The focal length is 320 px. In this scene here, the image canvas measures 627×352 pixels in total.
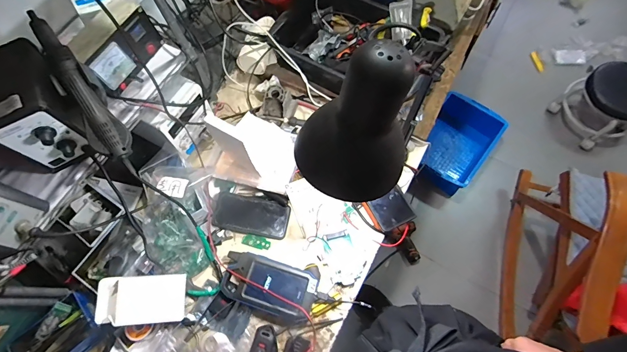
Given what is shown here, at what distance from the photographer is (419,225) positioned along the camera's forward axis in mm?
1402

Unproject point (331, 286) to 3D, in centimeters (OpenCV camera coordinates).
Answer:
(3.6, 22.3, 63.5)

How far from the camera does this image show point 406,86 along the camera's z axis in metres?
0.262

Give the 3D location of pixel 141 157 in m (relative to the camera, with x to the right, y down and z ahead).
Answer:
(-0.413, -0.045, 0.756)

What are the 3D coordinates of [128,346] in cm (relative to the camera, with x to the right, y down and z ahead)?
(-34.8, 32.0, 59.3)

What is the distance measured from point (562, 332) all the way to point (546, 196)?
571 mm

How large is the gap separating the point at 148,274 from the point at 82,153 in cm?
25.8

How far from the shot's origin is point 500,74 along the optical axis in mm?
1766

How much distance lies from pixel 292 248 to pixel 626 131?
173.6 cm

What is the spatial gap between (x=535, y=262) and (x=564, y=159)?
535mm

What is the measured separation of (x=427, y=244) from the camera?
137.4 centimetres

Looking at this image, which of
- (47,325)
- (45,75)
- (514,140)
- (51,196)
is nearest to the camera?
(45,75)

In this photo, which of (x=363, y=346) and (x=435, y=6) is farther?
(x=435, y=6)

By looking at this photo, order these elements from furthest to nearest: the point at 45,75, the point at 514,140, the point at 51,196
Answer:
the point at 514,140 > the point at 51,196 > the point at 45,75

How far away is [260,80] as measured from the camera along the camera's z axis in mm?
820

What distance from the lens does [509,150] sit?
4.941ft

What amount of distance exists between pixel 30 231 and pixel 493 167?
1.647 m

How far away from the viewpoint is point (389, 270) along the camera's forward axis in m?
1.320

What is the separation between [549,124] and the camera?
60.50 inches

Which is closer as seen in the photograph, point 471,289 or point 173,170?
point 173,170

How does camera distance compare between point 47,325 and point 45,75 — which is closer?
point 45,75

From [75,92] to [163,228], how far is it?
278 mm

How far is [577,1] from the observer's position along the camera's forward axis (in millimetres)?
1836
